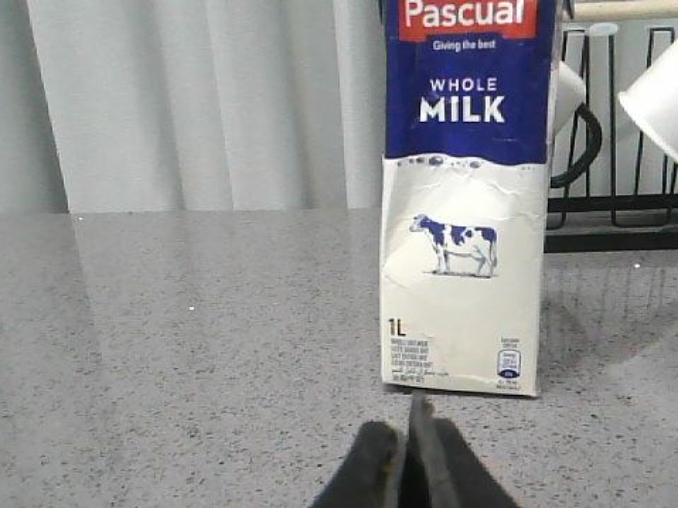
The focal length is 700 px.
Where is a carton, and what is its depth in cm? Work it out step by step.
Pixel: (469, 98)
Opposite edges: (382, 195), (545, 198)
Span in pixels = √((545 − 382)² + (198 − 195)²) = 163 px
Actual span ≈ 6.9 cm
Depth = focal length × actual span ÷ span in pixels = 700 × 6.9 ÷ 163 = 29.6 cm
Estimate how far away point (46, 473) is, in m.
0.289
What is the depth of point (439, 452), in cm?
10.0
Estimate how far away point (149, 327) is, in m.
0.432
